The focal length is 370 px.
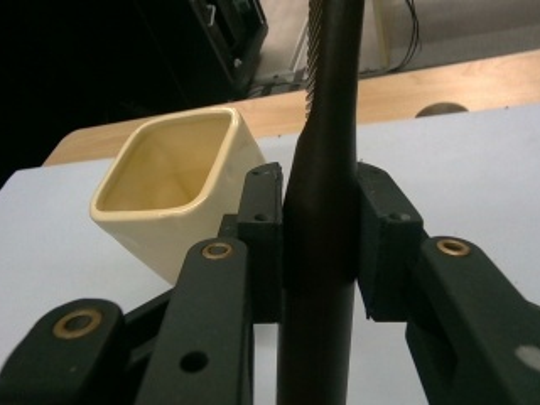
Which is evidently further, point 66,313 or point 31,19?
point 31,19

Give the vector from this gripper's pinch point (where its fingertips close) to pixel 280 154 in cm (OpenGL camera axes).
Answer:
(-0.3, 5.2, -23.9)

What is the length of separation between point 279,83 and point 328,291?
1.649 m

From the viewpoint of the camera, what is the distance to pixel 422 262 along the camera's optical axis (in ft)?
0.239

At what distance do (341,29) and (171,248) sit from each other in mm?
151

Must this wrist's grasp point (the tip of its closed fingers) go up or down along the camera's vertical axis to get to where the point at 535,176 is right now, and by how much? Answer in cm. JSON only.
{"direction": "up", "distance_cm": 2.4}

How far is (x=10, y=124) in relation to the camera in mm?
1134

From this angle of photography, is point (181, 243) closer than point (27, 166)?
Yes

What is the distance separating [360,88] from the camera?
40.2 centimetres

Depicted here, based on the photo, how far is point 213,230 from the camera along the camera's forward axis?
19.1 cm

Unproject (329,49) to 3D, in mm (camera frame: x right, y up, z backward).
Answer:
(15, 37, -88)

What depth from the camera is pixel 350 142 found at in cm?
9.1

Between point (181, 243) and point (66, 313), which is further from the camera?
point (181, 243)

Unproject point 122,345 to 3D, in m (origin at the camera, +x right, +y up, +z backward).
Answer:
(-0.025, -0.025, -0.064)

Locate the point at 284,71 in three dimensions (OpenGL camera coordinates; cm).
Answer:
(6.8, 60.5, -169.3)

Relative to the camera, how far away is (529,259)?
0.211 metres

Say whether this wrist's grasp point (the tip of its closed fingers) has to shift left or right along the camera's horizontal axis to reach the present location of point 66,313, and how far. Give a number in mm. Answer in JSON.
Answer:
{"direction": "left", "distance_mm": 49}

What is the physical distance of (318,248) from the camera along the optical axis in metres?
0.091

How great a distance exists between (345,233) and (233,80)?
1.567 m

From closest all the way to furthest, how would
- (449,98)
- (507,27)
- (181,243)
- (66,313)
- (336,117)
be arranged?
(66,313) < (336,117) < (181,243) < (449,98) < (507,27)

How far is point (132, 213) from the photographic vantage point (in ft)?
0.627

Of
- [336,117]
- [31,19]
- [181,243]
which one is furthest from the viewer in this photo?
[31,19]

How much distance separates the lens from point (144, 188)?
0.246 meters

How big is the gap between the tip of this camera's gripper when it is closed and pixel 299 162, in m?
0.026

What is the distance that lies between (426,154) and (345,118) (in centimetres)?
22.8

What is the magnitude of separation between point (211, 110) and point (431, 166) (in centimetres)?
17.3
